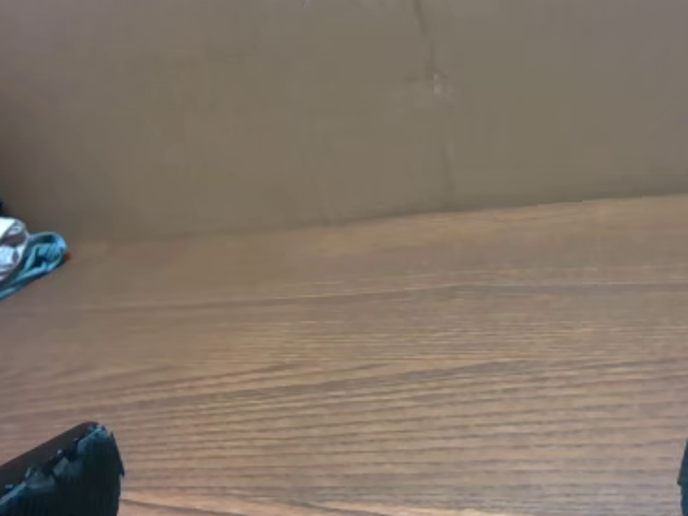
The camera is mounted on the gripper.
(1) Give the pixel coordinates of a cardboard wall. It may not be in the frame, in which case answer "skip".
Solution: <405, 54>
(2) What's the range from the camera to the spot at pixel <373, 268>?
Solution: 22.2 inches.
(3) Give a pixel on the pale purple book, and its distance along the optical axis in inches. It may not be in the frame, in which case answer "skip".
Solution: skip
